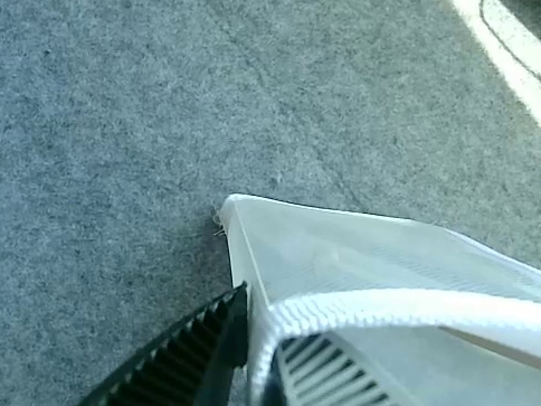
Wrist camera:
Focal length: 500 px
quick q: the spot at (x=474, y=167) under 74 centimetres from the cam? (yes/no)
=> Yes.
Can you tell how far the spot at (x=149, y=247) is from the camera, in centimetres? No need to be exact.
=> 30 centimetres.
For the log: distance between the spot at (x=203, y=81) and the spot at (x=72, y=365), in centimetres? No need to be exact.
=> 19 centimetres.
